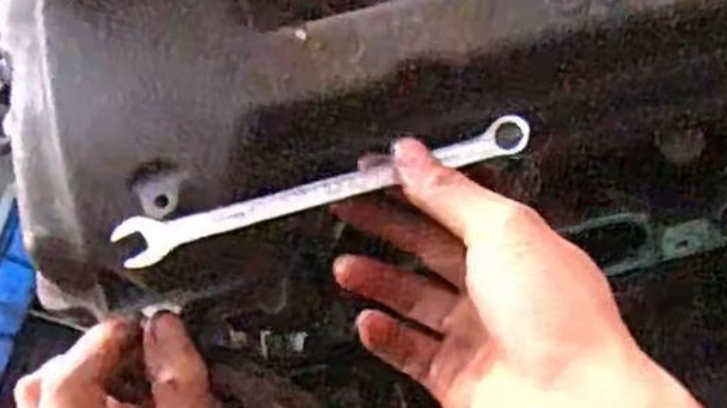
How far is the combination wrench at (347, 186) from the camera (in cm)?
34.0
